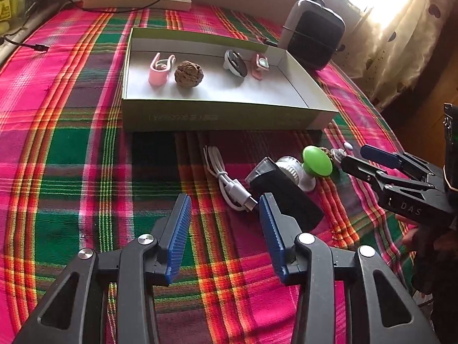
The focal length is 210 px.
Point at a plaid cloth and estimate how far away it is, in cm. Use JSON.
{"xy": [51, 179], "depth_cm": 11.6}
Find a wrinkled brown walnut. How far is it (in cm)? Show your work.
Position in the image: (188, 75)
Edges: (184, 87), (193, 63)
Size in pixels = √((193 - 184)² + (87 - 63)²) = 26 px
Actual size ≈ 2.7 cm
Distance = focal length × actual size / size in pixels = 210 × 2.7 / 26 = 21.8 cm
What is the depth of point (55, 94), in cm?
16.0
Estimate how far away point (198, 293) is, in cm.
10.7
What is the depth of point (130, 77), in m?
0.205
